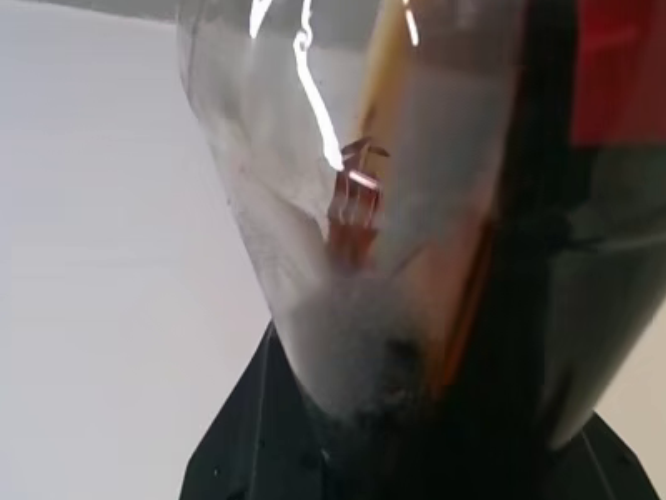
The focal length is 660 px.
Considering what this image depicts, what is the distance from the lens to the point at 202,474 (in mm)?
64

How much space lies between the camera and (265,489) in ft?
0.203

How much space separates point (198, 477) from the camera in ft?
0.209

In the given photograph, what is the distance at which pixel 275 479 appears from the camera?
6.3 cm

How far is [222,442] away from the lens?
0.221ft
